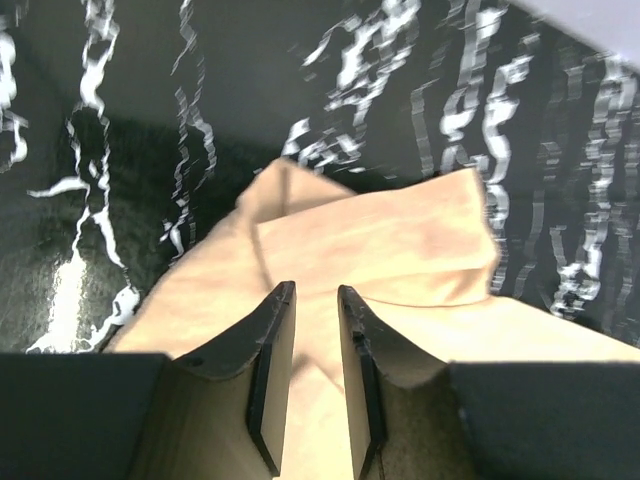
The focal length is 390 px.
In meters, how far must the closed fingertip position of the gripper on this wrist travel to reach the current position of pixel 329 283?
0.085

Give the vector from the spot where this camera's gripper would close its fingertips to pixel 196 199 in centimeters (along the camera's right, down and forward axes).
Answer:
(-6.5, -4.3, 5.9)

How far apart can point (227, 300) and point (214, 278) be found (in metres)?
0.015

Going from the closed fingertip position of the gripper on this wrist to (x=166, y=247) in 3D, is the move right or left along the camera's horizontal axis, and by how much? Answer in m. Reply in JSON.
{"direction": "left", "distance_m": 0.080}

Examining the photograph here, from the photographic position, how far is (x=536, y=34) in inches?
11.66

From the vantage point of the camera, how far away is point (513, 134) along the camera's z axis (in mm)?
298

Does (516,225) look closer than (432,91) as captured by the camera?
No

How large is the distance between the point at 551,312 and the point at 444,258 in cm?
16.3

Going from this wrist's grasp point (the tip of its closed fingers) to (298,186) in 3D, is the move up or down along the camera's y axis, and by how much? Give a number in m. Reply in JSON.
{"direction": "up", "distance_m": 0.052}

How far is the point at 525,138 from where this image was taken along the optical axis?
0.998 feet

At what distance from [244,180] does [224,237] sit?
0.112 ft

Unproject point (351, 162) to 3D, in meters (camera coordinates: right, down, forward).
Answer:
(0.019, -0.051, 0.243)

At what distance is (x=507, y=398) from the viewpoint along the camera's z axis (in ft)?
0.107

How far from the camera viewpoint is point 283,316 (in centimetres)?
11.2

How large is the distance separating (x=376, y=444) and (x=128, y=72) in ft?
0.650

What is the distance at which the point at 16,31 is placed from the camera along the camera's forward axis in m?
0.169

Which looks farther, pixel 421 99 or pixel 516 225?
pixel 516 225

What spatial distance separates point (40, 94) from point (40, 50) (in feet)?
0.063

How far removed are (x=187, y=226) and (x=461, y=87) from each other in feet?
0.681

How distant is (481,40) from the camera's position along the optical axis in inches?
10.82

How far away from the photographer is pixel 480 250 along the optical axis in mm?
264

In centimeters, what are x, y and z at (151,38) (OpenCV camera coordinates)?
(-8.4, -10.1, 19.0)

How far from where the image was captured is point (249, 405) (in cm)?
6.7

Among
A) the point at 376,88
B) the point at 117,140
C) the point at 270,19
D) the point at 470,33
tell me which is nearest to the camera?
the point at 117,140

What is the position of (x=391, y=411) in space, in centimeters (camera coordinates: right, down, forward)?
(0.9, 2.2, 5.1)

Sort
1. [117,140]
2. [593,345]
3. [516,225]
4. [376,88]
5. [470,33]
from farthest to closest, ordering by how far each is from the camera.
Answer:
[593,345] → [516,225] → [470,33] → [376,88] → [117,140]
